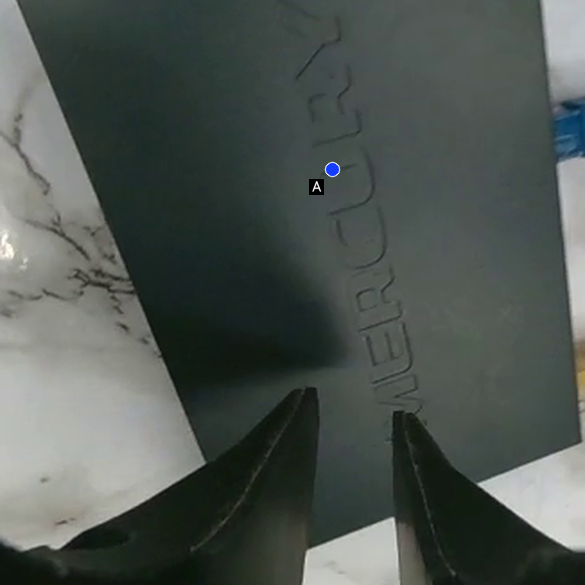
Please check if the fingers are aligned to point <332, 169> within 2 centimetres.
no

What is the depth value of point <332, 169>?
about 14.7 centimetres

